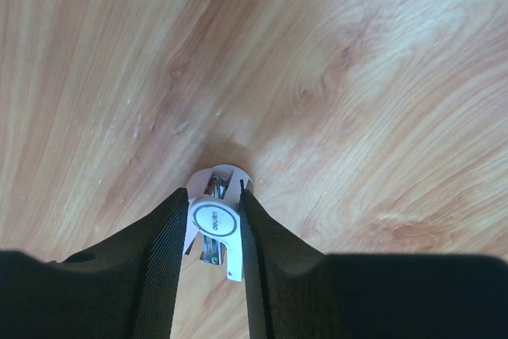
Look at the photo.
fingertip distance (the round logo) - 1.2 cm
